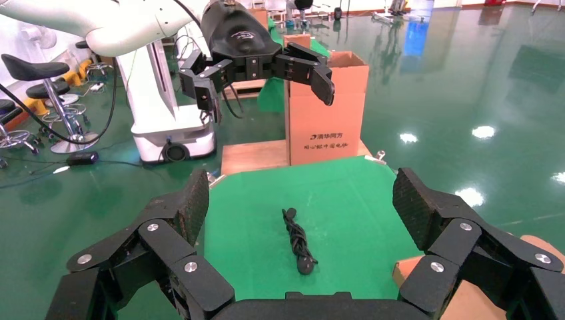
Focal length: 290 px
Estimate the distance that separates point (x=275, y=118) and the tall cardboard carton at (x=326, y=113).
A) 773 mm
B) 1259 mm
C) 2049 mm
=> B
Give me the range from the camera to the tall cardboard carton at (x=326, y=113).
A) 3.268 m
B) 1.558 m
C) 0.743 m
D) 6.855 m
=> B
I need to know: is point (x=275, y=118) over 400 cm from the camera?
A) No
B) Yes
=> A
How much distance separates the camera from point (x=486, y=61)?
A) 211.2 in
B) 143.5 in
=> B
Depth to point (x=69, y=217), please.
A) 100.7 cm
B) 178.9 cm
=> B
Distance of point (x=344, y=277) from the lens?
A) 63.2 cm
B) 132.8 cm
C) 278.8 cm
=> A
